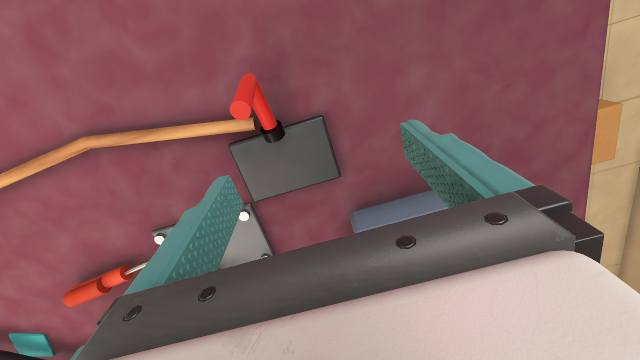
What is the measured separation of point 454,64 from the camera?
348 mm

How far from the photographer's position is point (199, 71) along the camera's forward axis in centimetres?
34.1

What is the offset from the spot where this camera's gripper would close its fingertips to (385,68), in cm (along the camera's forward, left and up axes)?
(16.2, -8.0, 12.5)

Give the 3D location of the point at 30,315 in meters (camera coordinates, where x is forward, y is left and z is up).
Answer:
(0.498, 0.500, -0.234)

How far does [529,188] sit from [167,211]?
17.39 inches

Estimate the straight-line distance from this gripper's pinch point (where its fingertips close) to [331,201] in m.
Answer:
0.242

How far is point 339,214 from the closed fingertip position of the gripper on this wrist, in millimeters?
257

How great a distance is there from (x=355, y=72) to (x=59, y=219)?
0.467 meters

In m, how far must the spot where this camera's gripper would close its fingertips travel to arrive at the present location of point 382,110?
0.216

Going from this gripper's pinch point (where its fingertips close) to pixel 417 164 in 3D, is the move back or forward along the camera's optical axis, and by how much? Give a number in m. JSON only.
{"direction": "back", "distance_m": 0.028}

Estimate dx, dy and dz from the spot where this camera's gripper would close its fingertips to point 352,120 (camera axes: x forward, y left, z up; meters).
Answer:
(0.187, -0.044, 0.068)

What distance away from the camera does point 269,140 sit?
0.350 m

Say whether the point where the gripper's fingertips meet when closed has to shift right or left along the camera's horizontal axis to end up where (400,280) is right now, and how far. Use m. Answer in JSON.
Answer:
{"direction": "right", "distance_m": 0.018}

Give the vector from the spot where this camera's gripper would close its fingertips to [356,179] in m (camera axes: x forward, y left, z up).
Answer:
(0.224, -0.053, -0.008)

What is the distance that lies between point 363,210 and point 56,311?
55.3cm

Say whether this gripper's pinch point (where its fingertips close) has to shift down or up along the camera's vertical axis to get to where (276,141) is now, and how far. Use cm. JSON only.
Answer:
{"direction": "up", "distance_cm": 3.8}

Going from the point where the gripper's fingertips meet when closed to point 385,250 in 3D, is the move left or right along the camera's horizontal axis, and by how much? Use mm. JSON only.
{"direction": "right", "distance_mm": 17}

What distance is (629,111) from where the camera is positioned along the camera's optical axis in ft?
3.761

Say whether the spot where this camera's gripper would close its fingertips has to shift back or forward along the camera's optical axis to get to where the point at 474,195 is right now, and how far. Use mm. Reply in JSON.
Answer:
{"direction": "back", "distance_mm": 88}

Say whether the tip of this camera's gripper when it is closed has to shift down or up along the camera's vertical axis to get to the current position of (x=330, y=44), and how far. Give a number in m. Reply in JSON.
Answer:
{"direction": "up", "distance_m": 0.148}
